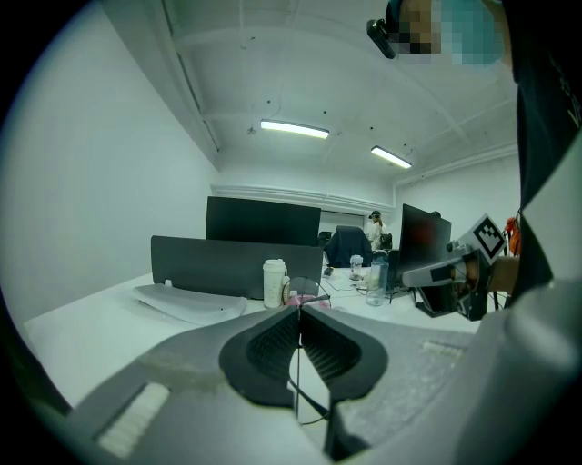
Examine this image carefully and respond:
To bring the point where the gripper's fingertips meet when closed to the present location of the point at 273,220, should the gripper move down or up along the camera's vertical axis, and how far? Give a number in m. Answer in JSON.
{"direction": "up", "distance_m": 0.136}

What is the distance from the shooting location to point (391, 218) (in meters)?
3.64

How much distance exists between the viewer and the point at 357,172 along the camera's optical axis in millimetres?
3476

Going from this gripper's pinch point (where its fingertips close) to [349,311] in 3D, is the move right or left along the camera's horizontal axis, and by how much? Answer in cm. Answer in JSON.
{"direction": "right", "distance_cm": 21.9}

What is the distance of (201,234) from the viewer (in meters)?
2.40

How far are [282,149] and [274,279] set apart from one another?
3.60m

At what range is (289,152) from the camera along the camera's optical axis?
10.697 ft

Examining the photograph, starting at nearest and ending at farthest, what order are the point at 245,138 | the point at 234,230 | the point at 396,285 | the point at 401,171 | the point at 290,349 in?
the point at 290,349 → the point at 396,285 → the point at 234,230 → the point at 245,138 → the point at 401,171

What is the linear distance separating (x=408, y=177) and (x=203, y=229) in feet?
17.34

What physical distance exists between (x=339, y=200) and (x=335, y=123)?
1.78 metres

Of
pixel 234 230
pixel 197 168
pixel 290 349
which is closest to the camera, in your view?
pixel 290 349

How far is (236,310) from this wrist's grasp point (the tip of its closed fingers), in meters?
0.39

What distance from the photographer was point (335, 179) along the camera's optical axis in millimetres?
3381

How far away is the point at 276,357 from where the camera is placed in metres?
0.07

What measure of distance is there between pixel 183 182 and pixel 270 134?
2139mm

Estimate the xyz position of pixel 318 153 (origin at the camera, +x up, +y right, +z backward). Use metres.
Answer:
(2.139, 0.614, -3.221)

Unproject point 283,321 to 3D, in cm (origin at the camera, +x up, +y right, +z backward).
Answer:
(-5.8, -0.8, -8.5)

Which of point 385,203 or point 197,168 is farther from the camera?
point 385,203

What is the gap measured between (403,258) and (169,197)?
248.0 centimetres

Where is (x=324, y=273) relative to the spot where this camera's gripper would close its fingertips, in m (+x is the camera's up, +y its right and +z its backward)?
(-0.210, 0.195, -0.816)

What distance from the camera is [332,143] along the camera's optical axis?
9.215 ft

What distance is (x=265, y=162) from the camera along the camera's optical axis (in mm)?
3160

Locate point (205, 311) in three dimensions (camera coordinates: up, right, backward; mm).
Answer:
(-235, -277, -347)

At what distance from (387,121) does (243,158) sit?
3.36m

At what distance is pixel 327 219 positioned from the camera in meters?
3.82

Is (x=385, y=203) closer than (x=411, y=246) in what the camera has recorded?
No

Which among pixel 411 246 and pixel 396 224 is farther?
pixel 396 224
